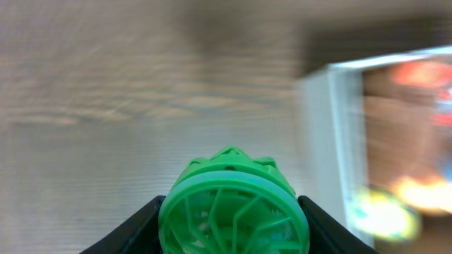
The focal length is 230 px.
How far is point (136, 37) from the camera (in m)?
0.27
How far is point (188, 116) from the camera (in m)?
0.27
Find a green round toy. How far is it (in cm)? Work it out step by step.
Pixel: (231, 214)
Edges: (164, 200), (296, 200)
Apparent size = 296 - 164 = 132 px
Actual size ~ 4.2 cm
Depth = focal length * actual size / apparent size = 230 * 4.2 / 132 = 7.3 cm
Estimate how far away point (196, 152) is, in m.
0.28
